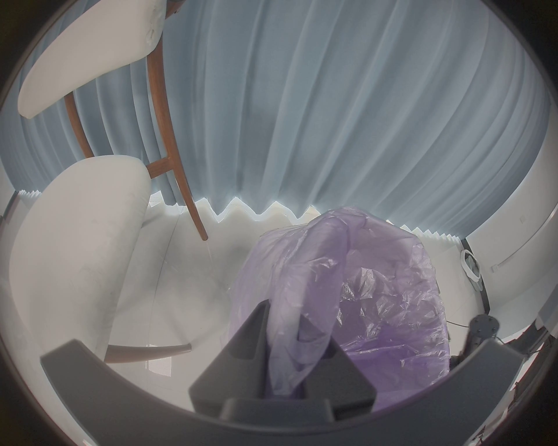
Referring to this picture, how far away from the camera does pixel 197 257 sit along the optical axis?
55.4 cm

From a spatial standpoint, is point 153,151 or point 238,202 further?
point 238,202

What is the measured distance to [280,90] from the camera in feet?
1.047

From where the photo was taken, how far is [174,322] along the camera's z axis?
39.5cm

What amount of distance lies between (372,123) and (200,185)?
2.398 feet

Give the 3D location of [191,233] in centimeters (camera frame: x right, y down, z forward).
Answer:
(-37.8, 4.8, 60.7)

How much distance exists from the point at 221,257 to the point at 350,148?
677 millimetres

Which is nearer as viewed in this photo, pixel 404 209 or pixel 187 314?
pixel 187 314

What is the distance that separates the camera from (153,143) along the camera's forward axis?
0.380 metres

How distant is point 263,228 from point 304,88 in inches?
22.80

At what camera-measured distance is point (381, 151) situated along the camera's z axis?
1.454 ft

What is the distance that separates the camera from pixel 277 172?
23.44 inches

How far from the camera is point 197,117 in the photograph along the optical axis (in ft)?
1.279

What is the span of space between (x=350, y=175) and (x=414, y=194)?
46.1 cm

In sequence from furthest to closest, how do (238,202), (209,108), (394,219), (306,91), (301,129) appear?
(394,219)
(238,202)
(301,129)
(306,91)
(209,108)

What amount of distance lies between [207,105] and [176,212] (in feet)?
1.711

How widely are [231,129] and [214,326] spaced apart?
67.4cm

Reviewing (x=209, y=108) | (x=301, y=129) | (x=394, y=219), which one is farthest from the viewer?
(x=394, y=219)

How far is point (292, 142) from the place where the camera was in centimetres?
52.8

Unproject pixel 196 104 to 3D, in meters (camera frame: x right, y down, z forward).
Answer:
(-0.258, -0.372, 0.362)

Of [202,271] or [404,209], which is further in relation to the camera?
[404,209]

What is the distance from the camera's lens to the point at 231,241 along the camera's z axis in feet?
2.084

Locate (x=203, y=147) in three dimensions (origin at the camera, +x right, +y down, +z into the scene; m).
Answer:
(-0.262, -0.261, 0.460)
